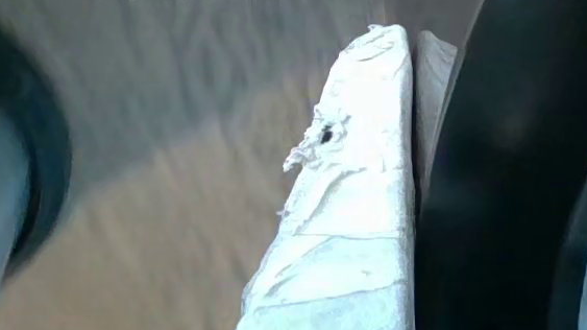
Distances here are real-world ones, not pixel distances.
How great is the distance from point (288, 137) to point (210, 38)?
8.1 centimetres

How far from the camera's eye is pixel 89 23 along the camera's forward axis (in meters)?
0.391

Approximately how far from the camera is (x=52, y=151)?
41.7 centimetres

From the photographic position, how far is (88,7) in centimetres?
38.7

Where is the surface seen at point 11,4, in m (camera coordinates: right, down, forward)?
(-0.147, -0.086, 0.381)

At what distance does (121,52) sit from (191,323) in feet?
0.654

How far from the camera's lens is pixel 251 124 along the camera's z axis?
0.434m

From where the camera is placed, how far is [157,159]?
1.428ft

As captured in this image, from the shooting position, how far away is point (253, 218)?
466 mm

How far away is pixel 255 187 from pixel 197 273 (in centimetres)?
7.3

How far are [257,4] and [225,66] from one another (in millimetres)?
42

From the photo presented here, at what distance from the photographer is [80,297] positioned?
473 millimetres

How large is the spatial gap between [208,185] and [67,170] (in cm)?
8.1

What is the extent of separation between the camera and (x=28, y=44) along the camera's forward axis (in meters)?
0.392

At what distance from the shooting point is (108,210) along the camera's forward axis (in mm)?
447

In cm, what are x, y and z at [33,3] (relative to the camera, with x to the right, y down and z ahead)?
(-13.7, -8.7, 38.2)

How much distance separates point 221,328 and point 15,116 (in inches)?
7.96

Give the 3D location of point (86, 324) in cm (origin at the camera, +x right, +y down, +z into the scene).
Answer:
(-13.1, 10.2, 48.3)
